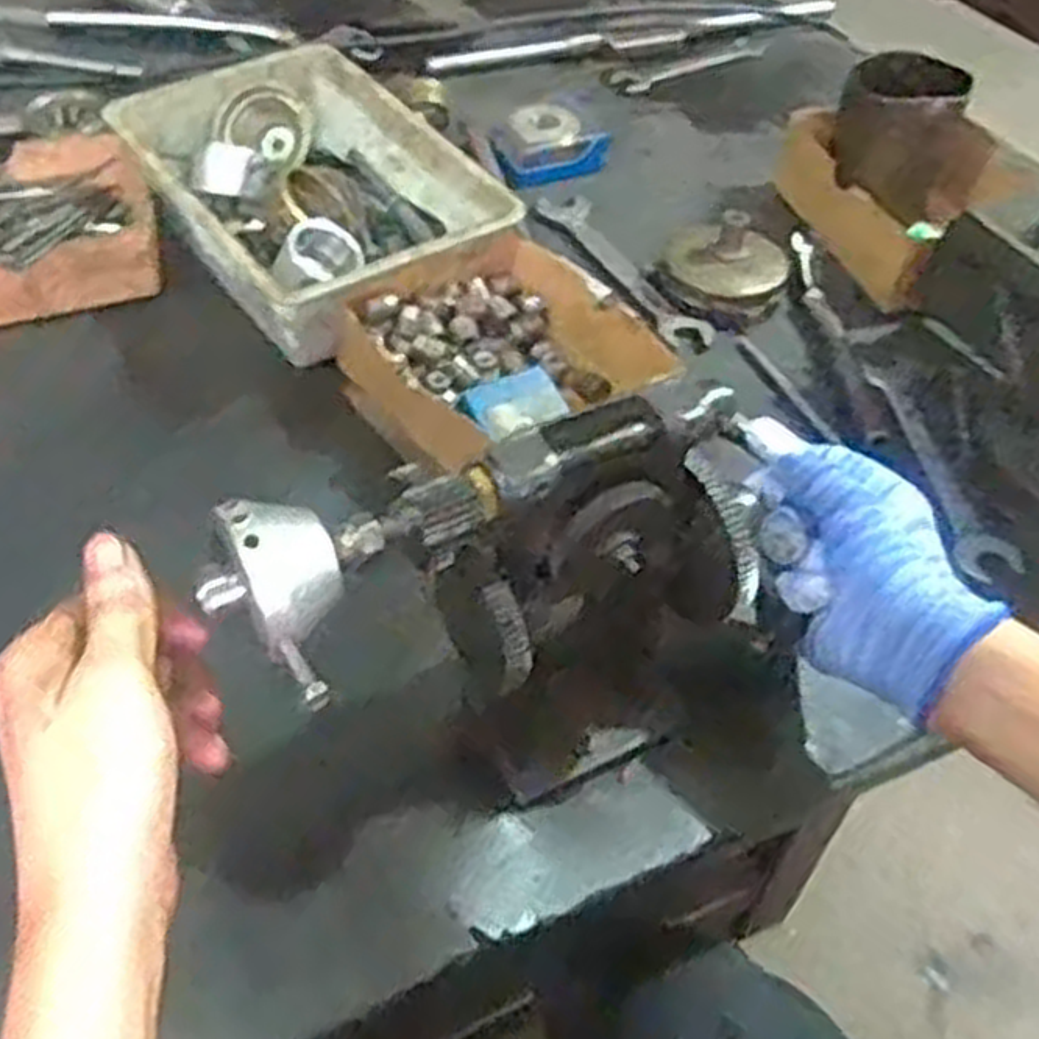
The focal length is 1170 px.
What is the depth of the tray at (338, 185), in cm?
75.6
